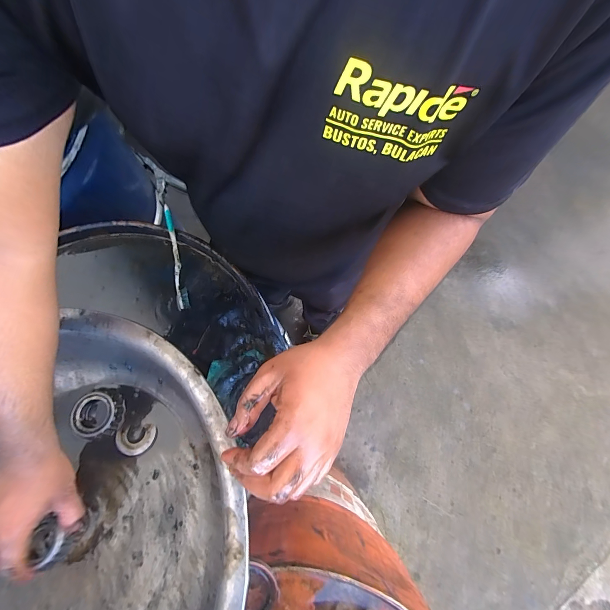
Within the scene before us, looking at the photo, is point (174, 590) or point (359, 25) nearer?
point (359, 25)

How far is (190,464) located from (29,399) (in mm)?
212

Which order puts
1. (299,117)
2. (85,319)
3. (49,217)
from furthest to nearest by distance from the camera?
(85,319)
(49,217)
(299,117)

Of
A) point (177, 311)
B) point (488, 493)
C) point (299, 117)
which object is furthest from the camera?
point (488, 493)

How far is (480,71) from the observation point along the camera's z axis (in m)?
0.174

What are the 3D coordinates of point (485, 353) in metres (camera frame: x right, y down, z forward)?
(0.830, 0.221, 1.364)

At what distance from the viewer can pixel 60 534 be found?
362mm

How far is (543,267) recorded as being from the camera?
152.9 centimetres

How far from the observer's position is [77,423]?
424mm

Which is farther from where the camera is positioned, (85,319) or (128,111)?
(85,319)

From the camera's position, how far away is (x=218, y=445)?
1.001 ft

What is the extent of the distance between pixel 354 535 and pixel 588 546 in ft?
4.435

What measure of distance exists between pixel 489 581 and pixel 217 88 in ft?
5.734

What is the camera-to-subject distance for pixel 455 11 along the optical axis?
0.499 ft

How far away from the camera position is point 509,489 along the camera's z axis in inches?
48.31

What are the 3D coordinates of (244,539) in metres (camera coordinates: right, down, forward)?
(-0.055, 0.215, 0.271)

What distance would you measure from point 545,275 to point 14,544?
6.461 feet

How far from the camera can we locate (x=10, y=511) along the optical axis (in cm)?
31.3

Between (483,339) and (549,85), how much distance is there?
1.412m

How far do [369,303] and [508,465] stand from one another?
1.420 m

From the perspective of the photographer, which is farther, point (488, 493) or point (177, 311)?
point (488, 493)

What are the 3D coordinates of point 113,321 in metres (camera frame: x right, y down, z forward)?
(-0.233, 0.020, 0.361)

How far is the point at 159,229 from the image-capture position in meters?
0.520
